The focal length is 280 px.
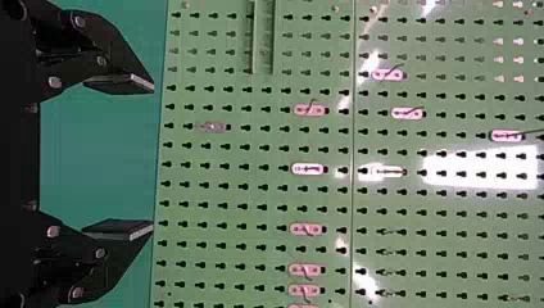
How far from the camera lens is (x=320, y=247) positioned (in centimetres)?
80.2

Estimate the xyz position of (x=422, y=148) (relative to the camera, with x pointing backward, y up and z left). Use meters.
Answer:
(-0.799, 0.022, -0.439)

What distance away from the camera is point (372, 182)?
0.797 meters

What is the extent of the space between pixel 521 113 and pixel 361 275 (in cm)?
66.1

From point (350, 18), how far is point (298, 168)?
47.7cm

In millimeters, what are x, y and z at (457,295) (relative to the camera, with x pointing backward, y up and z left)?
(-777, -396, -527)

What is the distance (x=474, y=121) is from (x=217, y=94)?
2.479ft

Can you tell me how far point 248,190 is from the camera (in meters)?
0.802

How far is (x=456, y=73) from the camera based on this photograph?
80.9 cm

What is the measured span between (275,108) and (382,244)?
0.499 meters

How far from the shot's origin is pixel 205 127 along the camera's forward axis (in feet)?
2.680

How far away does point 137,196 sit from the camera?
0.798 m

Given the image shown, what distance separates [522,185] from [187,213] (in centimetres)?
96.6

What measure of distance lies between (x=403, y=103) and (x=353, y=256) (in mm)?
466

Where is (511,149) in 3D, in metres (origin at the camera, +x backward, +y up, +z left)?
(-0.793, 0.018, -0.694)

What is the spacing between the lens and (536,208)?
2.563 feet

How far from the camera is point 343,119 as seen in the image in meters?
0.810

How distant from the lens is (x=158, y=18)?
839 millimetres
